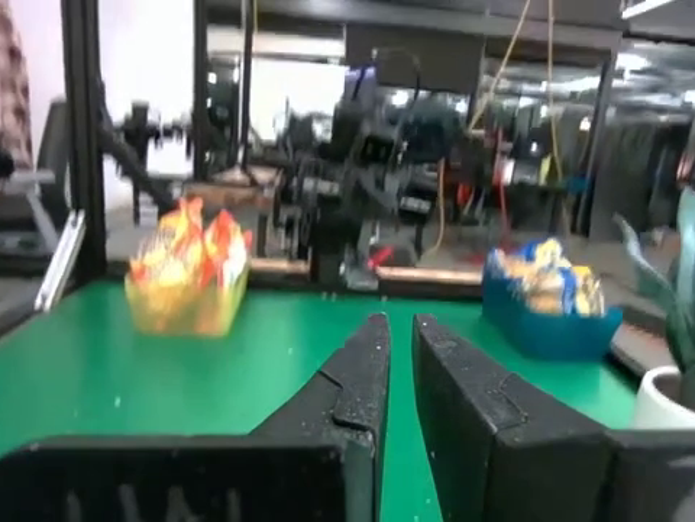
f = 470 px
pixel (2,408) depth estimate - 41.7 centimetres.
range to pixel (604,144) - 326.3 centimetres.
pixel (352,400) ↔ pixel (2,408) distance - 47.3 centimetres.
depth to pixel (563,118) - 321.5 centimetres.
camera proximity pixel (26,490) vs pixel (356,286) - Pixel (26,490).
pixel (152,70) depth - 275.8 centimetres.
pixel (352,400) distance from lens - 6.7 centimetres.
